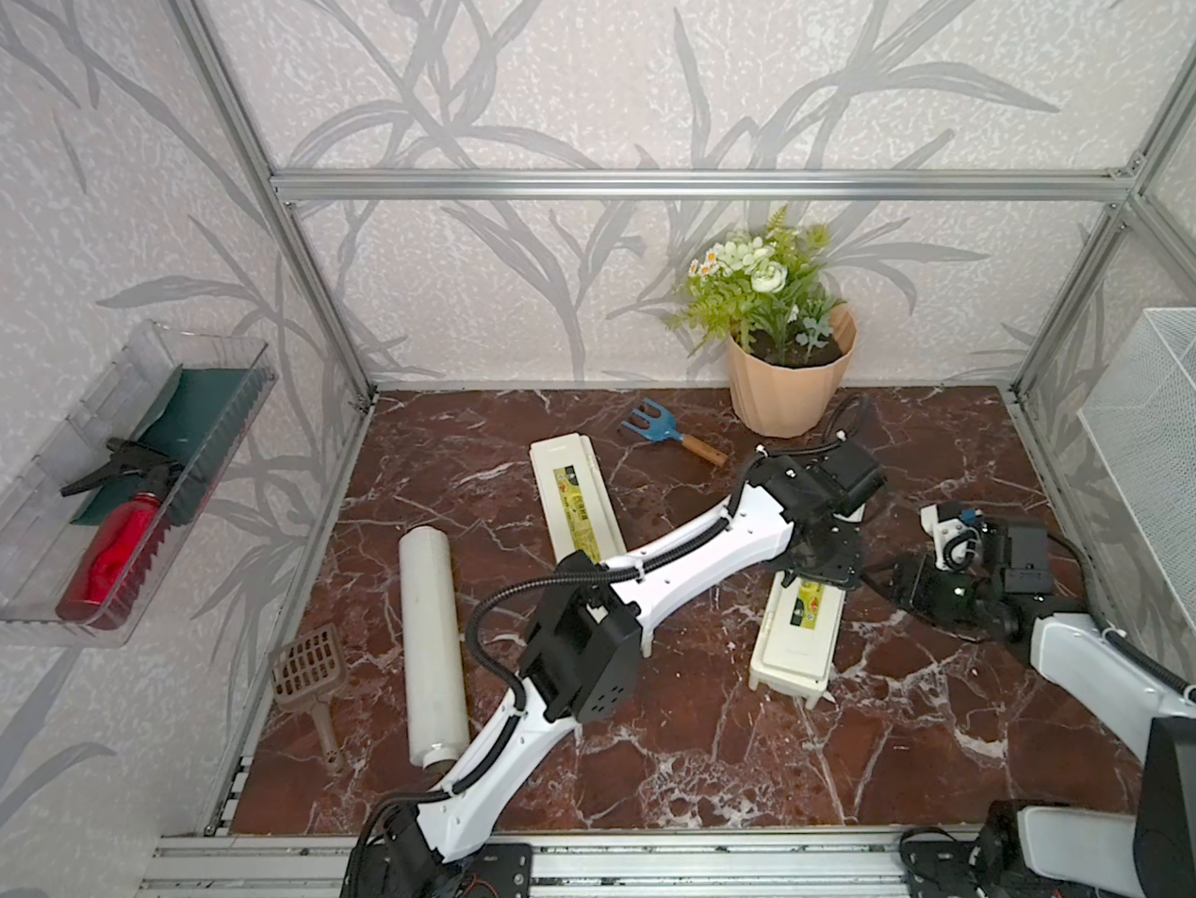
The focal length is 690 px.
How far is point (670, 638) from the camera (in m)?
0.934
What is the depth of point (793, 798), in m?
0.808
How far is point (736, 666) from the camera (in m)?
0.908
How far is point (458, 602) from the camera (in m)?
0.955
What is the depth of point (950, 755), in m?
0.841
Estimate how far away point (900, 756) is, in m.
0.841
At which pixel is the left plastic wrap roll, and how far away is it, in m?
(433, 642), 0.883 m
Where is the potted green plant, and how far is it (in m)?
(791, 357), 1.111 m
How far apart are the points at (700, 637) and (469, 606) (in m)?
0.323
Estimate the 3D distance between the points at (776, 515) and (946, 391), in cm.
73.3
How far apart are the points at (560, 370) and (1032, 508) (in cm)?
80.9
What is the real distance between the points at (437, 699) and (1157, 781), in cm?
71.4
